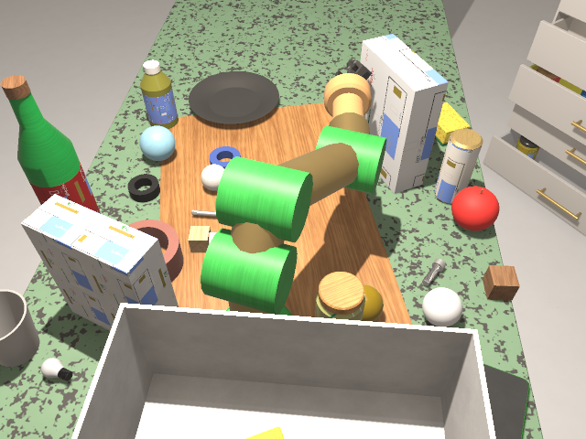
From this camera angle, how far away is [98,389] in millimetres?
533

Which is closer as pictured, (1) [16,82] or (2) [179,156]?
(1) [16,82]

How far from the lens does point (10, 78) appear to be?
2.182ft

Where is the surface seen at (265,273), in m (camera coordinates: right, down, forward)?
(-0.030, 0.060, 0.577)

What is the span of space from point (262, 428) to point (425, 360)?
22.4cm

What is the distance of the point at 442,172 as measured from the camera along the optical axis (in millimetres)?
896

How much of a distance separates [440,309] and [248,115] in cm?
58.5

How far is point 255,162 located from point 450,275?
1.317ft

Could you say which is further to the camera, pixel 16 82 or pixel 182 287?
pixel 182 287

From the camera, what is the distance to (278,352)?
636mm

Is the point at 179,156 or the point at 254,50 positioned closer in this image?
the point at 179,156

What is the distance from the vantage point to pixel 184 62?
4.090 feet

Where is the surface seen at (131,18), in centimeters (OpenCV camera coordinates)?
(-85.3, -106.1, 274.2)

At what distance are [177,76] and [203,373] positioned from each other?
0.757 meters

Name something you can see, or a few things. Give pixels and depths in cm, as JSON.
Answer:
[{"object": "bulb", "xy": [55, 369], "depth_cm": 69.6}, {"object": "ball", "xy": [211, 176], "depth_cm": 91.8}]

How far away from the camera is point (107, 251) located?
601mm

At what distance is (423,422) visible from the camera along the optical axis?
66.7 centimetres

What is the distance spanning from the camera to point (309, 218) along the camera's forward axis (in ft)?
2.978
